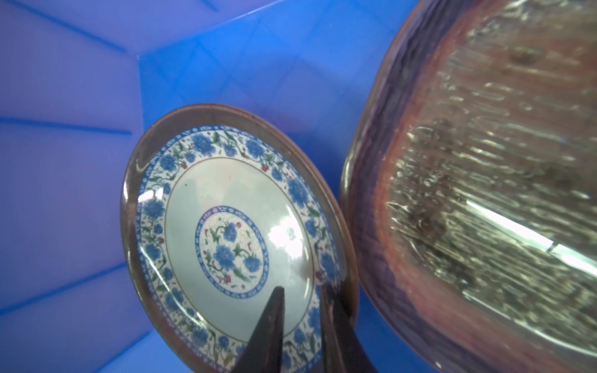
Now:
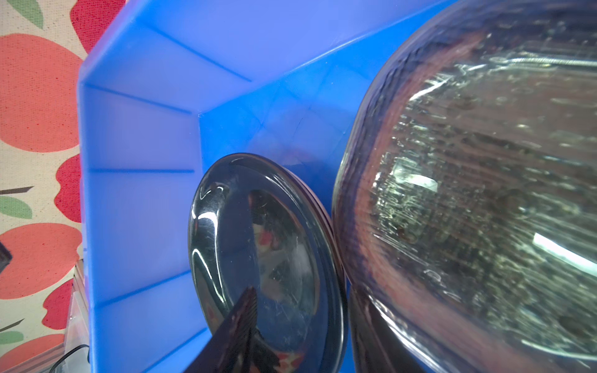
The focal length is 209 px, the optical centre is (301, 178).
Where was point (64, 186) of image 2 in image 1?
out of view
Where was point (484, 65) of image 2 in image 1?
out of view
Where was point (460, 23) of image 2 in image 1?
out of view
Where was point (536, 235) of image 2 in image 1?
out of view
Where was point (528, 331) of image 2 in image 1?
out of view
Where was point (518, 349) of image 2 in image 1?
out of view
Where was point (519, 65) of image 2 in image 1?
out of view
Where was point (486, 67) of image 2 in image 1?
out of view
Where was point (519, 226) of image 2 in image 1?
out of view
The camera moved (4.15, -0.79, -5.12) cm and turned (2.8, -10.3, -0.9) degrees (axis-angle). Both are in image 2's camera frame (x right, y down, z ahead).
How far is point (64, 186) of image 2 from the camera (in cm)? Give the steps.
Same point in image 1: out of view, so can't triangulate
Depth by eye ≈ 44.4 cm
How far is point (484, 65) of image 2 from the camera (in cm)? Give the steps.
Same point in image 1: out of view, so can't triangulate
Depth by eye ≈ 8.3 cm
